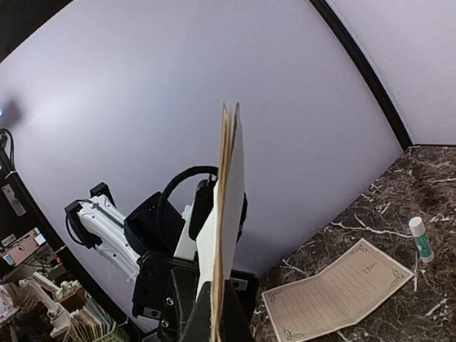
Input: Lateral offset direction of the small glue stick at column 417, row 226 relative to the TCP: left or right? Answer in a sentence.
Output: To center on the small glue stick at column 417, row 226, the arm must translate right.
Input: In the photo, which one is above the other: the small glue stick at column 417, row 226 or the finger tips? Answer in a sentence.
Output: The small glue stick at column 417, row 226 appears above the finger tips in the photo.
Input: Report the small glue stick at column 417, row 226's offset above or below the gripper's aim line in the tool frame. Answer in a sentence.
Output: The TCP, moving up or down in the gripper's own frame to center on the small glue stick at column 417, row 226, needs to go 16.6 cm down.
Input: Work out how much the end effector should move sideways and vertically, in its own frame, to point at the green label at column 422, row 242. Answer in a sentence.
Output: The alignment correction needed for the green label at column 422, row 242 in gripper coordinates is 32.4 cm right and 19.2 cm down.
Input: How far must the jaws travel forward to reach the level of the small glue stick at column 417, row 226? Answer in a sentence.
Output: The along-axis distance from the fingertips to the small glue stick at column 417, row 226 works out to 19.7 cm.
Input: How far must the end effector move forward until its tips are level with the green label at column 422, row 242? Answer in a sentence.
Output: Ignoring sideways offset, the green label at column 422, row 242 is ahead of the fingertips along the gripper's pointing direction by 18.5 cm.
